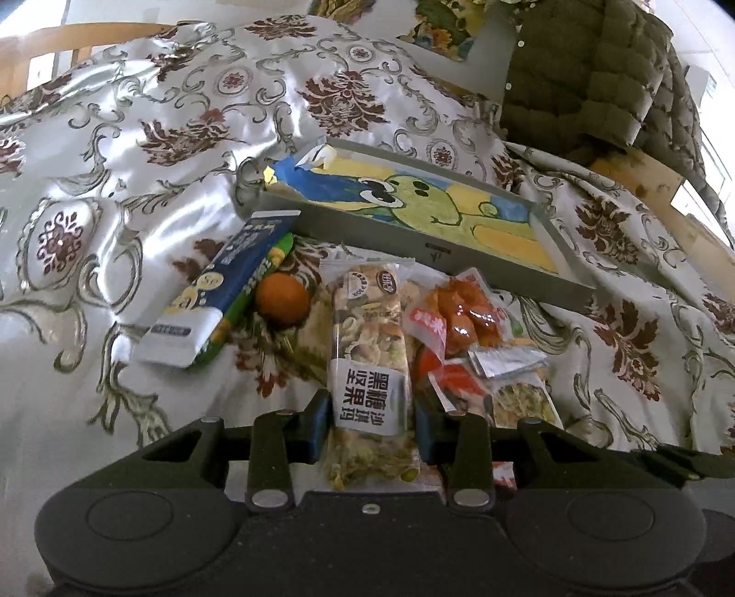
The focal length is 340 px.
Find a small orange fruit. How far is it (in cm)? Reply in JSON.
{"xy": [281, 300], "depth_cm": 20.5}
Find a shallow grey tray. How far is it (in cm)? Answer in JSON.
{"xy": [460, 253], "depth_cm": 29.5}
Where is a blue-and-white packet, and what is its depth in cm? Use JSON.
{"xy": [221, 294], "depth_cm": 18.1}
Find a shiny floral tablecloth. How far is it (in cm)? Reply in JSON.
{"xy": [138, 152], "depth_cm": 29.1}
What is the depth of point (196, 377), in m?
0.158
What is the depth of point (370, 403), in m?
0.140
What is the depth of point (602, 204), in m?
0.463
